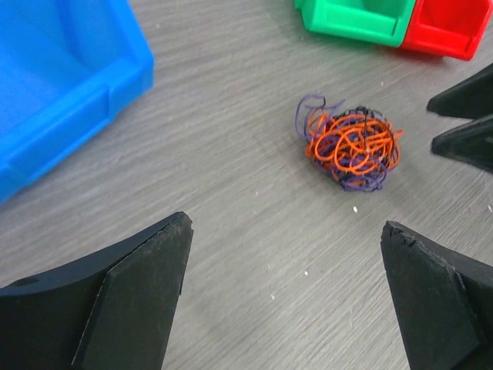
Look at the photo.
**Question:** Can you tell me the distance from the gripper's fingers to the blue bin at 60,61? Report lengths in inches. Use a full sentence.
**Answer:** The blue bin at 60,61 is located 9.5 inches from the end effector's fingertips.

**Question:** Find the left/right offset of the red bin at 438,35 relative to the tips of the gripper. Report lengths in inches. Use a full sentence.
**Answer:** In the left-right direction, the red bin at 438,35 is displaced from the claw by 7.2 inches right.

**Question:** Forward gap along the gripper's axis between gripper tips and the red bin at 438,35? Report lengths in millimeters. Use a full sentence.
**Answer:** The axial distance from the jaws to the red bin at 438,35 is 319 millimeters.

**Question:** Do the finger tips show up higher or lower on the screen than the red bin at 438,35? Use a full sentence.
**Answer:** In the photo, the finger tips appear lower than the red bin at 438,35.

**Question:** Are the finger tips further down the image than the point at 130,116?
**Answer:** Yes.

